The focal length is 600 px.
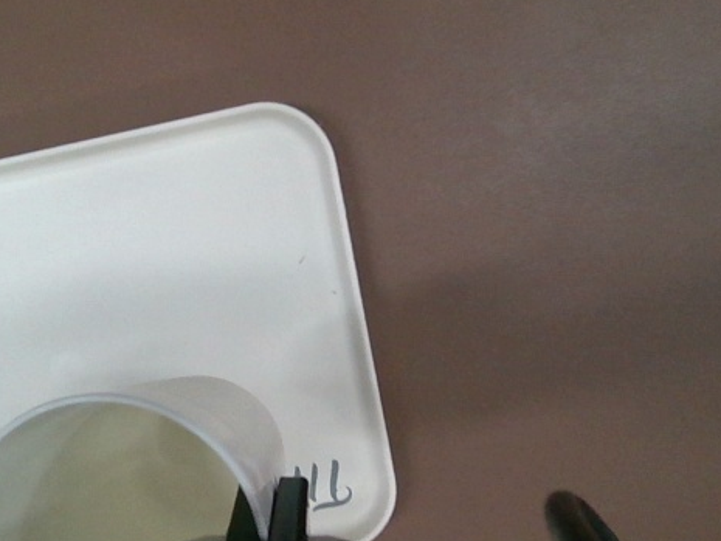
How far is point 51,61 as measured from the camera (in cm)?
28.4

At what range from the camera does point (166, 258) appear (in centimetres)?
29.0

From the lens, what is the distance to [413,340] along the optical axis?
0.298 m

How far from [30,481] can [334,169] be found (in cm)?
18.1

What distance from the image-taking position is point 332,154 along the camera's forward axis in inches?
11.06

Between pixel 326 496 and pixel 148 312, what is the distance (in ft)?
0.425

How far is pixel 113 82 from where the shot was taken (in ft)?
0.938

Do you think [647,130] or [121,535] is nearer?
[121,535]

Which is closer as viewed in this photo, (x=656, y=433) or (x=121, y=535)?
(x=121, y=535)

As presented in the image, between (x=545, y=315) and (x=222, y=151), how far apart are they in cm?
17.5

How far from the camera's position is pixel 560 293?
0.297 meters

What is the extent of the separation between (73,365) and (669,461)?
30.2 cm

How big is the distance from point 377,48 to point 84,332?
20.1cm

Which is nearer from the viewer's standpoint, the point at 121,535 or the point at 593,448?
the point at 121,535

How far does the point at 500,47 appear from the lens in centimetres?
28.8

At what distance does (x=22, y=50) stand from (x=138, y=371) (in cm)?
16.9

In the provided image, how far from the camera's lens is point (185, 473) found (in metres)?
0.218

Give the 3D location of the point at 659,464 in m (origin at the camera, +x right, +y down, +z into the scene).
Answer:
(0.147, 0.096, 0.304)

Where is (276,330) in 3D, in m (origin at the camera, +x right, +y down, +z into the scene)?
(-0.042, 0.030, 0.294)

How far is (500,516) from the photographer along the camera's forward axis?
1.002 feet

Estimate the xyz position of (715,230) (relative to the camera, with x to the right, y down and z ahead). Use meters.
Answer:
(0.167, -0.019, 0.296)
